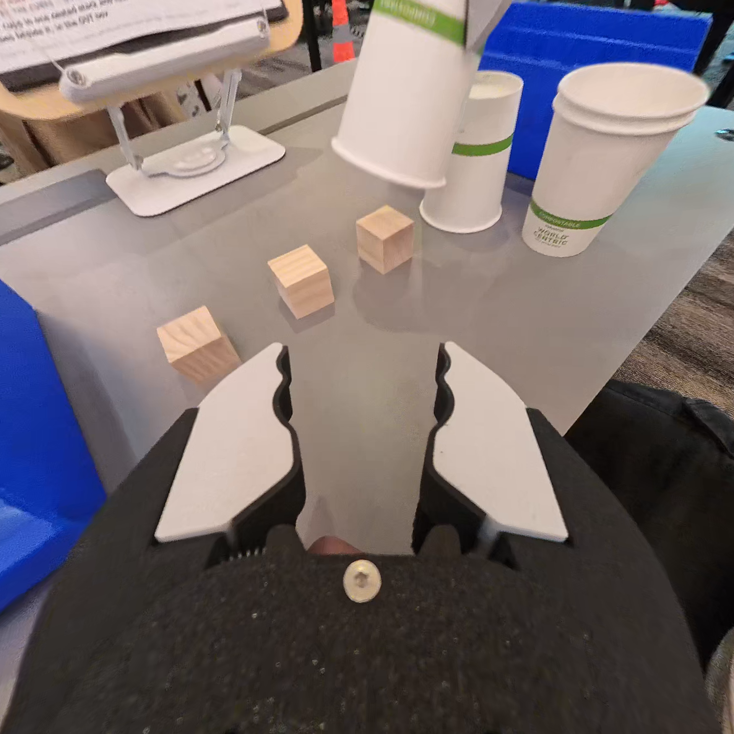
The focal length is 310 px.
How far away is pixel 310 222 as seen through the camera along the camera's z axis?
1.171 ft

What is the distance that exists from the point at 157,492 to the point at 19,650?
0.686 feet

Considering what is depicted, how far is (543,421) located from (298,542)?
0.070 meters

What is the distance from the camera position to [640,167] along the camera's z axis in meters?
0.222

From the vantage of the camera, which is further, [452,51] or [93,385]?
[93,385]

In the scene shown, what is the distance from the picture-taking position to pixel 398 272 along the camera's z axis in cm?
30.1

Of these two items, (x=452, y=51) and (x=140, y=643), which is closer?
(x=140, y=643)

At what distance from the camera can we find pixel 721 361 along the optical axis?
1028 millimetres

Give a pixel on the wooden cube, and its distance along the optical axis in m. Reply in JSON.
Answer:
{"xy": [384, 238], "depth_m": 0.269}

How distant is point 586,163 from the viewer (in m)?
0.224

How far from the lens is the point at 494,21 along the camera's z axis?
6.15 inches

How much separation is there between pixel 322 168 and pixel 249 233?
0.157 metres

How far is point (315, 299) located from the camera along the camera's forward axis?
0.272 m

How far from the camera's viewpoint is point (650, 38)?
36.2cm

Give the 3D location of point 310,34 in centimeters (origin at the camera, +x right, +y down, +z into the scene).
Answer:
(-41.2, -244.3, 226.3)

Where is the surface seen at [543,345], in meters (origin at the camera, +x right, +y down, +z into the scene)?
(0.139, -0.017, 0.243)

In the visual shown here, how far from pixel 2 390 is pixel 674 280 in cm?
49.0

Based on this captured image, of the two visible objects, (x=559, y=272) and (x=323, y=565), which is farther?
(x=559, y=272)
